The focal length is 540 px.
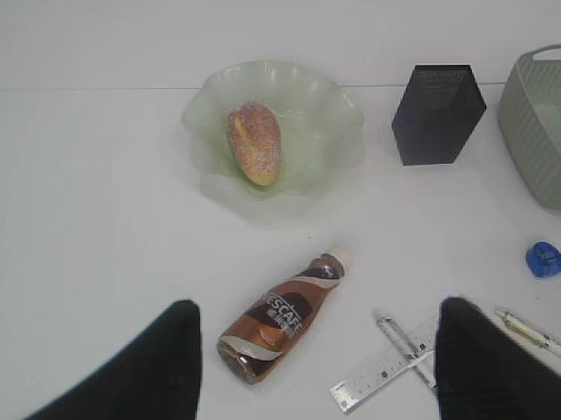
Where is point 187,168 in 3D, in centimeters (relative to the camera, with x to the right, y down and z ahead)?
(-11.2, -5.0, 66.3)

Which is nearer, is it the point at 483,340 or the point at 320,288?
the point at 483,340

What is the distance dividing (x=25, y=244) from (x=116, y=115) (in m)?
0.20

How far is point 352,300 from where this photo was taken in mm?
592

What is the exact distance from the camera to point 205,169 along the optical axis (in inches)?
23.89

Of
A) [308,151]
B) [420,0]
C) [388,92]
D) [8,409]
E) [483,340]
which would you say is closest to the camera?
[483,340]

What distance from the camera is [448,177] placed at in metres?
0.69

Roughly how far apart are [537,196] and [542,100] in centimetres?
18.0

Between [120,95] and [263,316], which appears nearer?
[263,316]

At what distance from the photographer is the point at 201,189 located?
2.129 ft

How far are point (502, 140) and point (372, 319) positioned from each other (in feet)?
1.09

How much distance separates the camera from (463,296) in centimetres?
60.6

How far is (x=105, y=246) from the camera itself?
602mm

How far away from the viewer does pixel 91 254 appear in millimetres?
596

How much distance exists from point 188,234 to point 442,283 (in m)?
0.29

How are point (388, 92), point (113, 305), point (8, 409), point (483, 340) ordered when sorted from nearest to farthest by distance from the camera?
1. point (483, 340)
2. point (8, 409)
3. point (113, 305)
4. point (388, 92)

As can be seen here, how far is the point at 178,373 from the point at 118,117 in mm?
636

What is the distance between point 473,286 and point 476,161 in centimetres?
18.4

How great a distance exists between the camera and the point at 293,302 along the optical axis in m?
0.53

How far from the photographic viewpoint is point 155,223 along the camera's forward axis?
0.62 meters

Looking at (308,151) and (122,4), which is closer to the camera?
(308,151)

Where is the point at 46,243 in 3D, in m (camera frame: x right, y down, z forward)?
(-0.249, 0.035, 0.598)

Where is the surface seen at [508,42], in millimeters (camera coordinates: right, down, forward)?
(360, -265, 836)
